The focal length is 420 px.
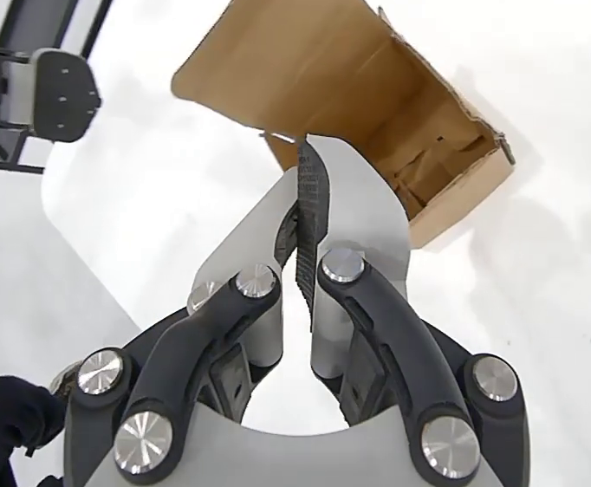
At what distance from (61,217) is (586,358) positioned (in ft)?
1.768

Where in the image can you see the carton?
(345, 86)

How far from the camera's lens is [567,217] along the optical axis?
23.7 cm

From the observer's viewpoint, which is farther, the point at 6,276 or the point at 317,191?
the point at 6,276

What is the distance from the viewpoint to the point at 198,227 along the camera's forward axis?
396mm

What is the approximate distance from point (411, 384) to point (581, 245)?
22.3 centimetres

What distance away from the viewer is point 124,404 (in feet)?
0.257

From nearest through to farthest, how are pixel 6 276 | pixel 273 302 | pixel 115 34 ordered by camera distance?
1. pixel 273 302
2. pixel 115 34
3. pixel 6 276

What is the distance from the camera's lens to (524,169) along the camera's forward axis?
0.246 metres

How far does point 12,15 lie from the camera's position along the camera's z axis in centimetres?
111.6

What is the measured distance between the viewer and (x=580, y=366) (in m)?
0.240

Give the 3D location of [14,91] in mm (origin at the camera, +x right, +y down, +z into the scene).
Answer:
(-174, -91, 244)

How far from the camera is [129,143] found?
0.449m

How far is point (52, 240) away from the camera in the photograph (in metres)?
1.801

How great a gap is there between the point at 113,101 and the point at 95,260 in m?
0.178

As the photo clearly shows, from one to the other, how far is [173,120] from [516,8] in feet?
1.063

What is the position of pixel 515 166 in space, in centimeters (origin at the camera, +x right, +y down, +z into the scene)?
(13.5, -4.6, 24.9)

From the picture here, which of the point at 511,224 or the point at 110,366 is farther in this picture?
the point at 511,224
